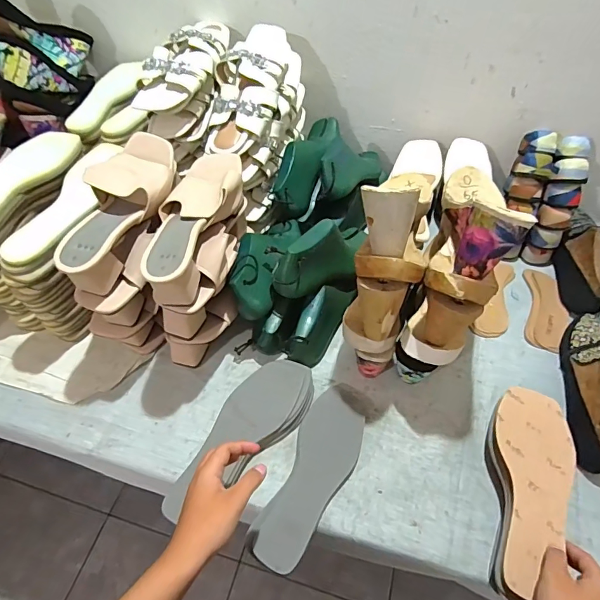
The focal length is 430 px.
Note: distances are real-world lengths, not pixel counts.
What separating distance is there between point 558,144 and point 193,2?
0.668 metres

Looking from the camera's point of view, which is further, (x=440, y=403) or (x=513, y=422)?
(x=440, y=403)

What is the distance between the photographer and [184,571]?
0.363m

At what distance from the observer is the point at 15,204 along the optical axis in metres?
0.600

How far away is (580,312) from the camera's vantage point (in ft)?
2.293

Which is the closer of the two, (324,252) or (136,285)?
(136,285)

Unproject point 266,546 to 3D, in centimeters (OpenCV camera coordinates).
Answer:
(-3.9, 28.9, 49.9)

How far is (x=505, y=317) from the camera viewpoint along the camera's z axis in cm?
72.4

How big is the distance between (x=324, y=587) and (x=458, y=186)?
3.457 ft

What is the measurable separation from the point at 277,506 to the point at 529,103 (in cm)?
74.4

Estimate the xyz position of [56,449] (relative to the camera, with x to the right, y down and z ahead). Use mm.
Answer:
(-332, 203, 579)

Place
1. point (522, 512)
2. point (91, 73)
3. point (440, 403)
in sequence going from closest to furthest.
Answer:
point (522, 512) < point (440, 403) < point (91, 73)

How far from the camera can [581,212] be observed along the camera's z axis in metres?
0.828

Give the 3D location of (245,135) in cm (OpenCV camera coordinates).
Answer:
(-8.2, -25.0, 64.6)

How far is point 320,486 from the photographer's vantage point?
1.808 ft

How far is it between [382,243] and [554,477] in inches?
13.80

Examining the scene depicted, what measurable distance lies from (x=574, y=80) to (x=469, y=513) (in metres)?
0.681

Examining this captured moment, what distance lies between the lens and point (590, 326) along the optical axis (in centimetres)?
66.3

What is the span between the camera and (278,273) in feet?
1.990

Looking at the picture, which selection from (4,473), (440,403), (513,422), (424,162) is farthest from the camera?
(4,473)

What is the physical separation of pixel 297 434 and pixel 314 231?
0.956 feet

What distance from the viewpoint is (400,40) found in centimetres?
69.6
